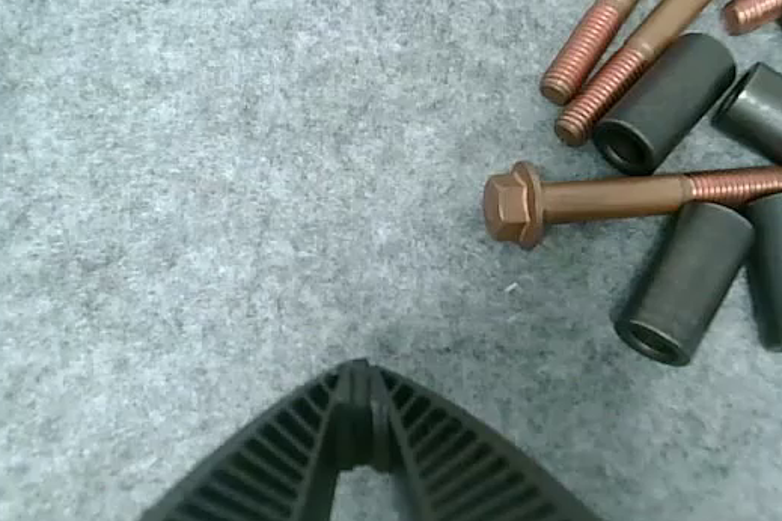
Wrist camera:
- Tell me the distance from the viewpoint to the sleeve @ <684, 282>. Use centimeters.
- Maybe 14.7 centimeters.
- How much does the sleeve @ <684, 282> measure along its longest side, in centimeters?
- Roughly 3.7 centimeters.
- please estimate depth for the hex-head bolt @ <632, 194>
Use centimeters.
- I'd estimate 15.8 centimeters.
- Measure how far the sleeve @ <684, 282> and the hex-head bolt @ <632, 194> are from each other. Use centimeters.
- It's about 2.4 centimeters.
